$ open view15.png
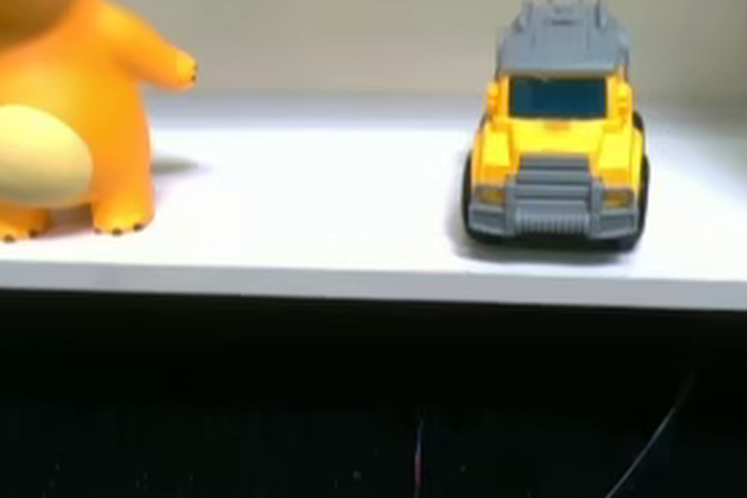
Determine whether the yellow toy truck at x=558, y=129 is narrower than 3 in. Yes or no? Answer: yes
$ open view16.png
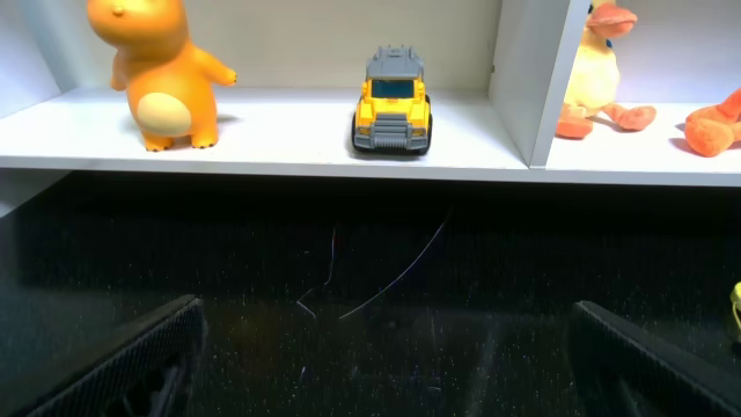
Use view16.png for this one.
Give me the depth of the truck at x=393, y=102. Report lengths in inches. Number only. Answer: 11.2
